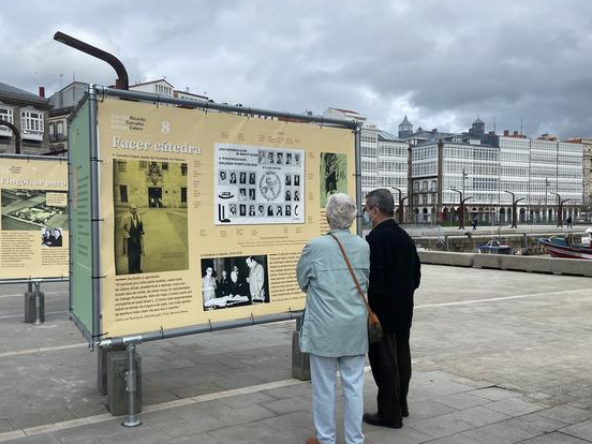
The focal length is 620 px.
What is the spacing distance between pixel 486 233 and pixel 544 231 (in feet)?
40.8

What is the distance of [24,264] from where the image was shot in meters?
11.2

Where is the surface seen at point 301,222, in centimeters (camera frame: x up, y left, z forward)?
(-1, -6, 667)

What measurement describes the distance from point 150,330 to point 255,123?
230 centimetres

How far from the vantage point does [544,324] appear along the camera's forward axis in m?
10.3

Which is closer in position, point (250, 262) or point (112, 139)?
point (112, 139)

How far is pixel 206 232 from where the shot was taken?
5.87 m

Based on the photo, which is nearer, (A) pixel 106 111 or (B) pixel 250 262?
(A) pixel 106 111

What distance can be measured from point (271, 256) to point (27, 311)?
566 cm

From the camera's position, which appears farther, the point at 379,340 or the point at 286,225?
the point at 286,225

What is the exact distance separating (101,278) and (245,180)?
178cm

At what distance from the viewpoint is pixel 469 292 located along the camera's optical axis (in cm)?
1479

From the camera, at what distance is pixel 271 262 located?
642 centimetres

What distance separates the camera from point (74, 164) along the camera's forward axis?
599 cm

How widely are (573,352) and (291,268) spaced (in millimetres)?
4166

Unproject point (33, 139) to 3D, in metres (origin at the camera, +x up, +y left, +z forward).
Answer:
(8.91, 28.49, 66.60)

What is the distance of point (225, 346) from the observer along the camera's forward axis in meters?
8.36

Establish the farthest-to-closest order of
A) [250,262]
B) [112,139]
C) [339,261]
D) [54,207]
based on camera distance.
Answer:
[54,207] > [250,262] > [112,139] > [339,261]

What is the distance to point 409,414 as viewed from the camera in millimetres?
5418

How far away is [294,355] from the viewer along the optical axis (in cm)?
673

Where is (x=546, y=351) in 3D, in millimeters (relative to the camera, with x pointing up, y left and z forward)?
(-1705, -3295, 8199)

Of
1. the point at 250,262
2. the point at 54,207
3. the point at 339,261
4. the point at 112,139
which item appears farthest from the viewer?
the point at 54,207

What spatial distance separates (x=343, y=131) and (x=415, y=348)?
10.6 feet
